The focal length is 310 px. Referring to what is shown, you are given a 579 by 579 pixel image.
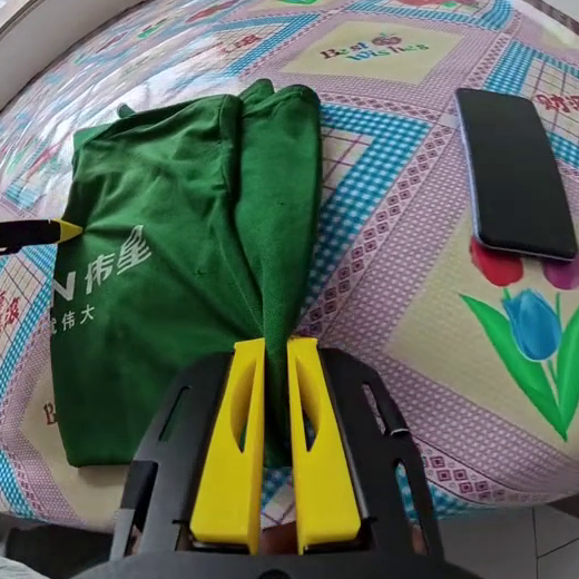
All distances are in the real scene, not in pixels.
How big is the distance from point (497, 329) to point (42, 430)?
349mm

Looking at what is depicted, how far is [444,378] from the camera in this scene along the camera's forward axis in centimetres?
14.5

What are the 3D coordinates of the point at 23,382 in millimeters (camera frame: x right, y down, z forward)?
(-264, 78, 234)

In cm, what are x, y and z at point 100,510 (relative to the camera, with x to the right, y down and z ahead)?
(-13.7, 15.0, 16.1)

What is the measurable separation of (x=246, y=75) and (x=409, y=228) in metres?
0.288

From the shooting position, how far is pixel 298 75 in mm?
300

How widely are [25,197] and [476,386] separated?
665 mm

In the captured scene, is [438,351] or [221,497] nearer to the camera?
[221,497]

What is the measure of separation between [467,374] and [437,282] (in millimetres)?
54

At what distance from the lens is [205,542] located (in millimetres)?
51

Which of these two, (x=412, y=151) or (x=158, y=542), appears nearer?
(x=158, y=542)

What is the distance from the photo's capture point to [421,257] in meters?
0.177

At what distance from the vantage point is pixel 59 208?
1.102 ft

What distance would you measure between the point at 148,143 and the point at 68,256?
138mm

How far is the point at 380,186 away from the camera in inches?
8.13

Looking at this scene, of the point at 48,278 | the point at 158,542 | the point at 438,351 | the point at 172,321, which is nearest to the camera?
the point at 158,542

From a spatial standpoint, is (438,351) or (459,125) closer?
(438,351)

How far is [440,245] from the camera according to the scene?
0.177 meters

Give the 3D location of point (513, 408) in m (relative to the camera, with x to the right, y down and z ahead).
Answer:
(0.116, 0.056, 0.128)

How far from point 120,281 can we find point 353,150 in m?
0.196

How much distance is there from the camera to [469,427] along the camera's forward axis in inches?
5.18

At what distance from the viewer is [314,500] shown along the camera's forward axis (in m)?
0.059

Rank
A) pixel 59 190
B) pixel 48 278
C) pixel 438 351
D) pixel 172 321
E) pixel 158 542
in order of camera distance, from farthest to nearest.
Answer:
pixel 59 190, pixel 48 278, pixel 172 321, pixel 438 351, pixel 158 542
